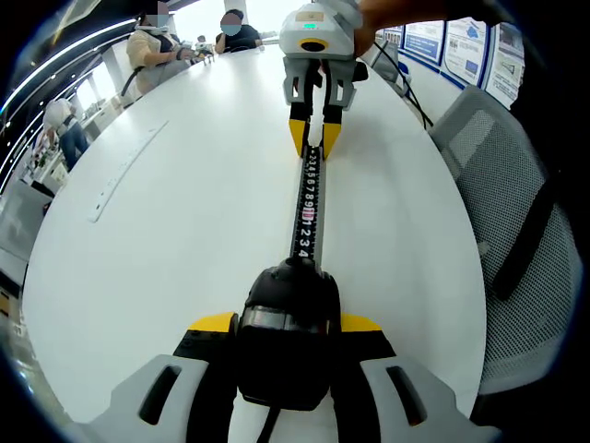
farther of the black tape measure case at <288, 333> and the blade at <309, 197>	The blade
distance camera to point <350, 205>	7.9 inches
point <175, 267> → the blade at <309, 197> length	6.2 inches
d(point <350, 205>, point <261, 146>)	6.1 inches
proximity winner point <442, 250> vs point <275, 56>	Point <442, 250>
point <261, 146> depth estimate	10.4 inches
